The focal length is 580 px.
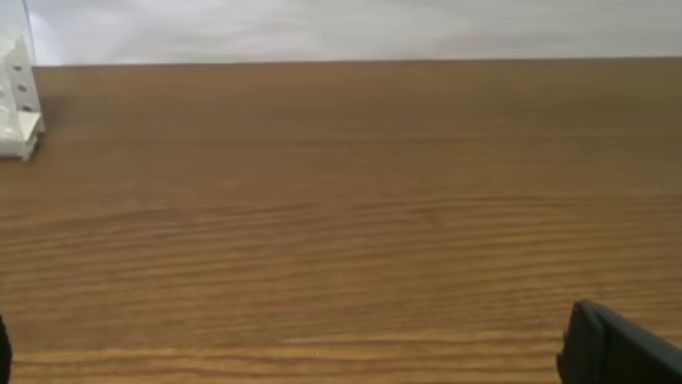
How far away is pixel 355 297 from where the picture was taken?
34.8cm

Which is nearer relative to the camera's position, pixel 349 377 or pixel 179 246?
pixel 349 377

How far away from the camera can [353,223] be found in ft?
1.33

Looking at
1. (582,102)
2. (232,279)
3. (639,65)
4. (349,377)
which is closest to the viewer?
(349,377)

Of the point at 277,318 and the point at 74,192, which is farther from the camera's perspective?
the point at 74,192

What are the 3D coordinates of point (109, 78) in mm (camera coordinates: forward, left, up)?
(570, 241, 118)

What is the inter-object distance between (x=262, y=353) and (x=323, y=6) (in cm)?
41.2

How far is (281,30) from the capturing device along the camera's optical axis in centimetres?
61.3

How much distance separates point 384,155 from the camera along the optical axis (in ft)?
1.59

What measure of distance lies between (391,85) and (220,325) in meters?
0.35

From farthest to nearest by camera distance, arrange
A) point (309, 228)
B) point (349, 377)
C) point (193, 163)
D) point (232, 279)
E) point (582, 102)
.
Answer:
1. point (582, 102)
2. point (193, 163)
3. point (309, 228)
4. point (232, 279)
5. point (349, 377)

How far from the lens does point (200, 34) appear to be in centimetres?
59.7

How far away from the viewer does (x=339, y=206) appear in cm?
42.2

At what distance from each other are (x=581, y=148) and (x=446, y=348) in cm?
27.3

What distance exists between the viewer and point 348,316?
0.34 metres

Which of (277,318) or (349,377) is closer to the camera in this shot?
(349,377)

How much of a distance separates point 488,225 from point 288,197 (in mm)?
143

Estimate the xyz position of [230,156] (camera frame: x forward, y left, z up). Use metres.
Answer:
(0.465, 0.091, 0.029)

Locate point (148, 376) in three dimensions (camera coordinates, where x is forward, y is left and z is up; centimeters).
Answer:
(28.9, 9.9, -9.4)

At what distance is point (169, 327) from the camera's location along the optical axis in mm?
316

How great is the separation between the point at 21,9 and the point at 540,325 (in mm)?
550

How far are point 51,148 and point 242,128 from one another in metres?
0.16

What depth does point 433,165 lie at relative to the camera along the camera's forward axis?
0.48 m
